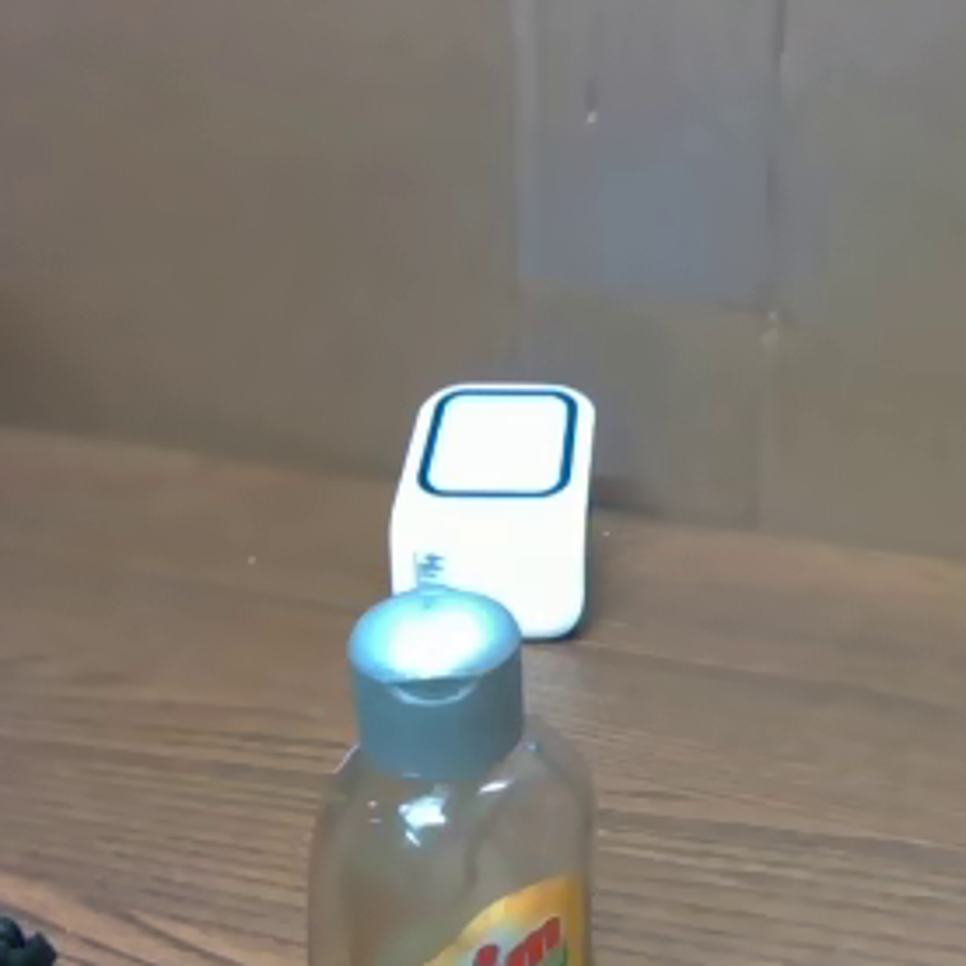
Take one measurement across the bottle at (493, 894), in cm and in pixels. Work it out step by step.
Actual size ~ 5.5 cm
Opposite edges: (314, 900), (591, 891)
Size in pixels = sqrt((591 - 314)**2 + (900 - 891)**2) = 277 px
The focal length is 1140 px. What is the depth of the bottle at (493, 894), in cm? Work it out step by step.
Distance from the camera = focal length * actual size / size in pixels = 1140 * 5.5 / 277 = 22.6 cm
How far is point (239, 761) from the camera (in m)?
0.443
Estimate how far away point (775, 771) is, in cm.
44.2
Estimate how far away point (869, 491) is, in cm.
62.9
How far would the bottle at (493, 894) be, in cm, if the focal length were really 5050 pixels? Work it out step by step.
Distance from the camera = focal length * actual size / size in pixels = 5050 * 5.5 / 277 = 100.3 cm
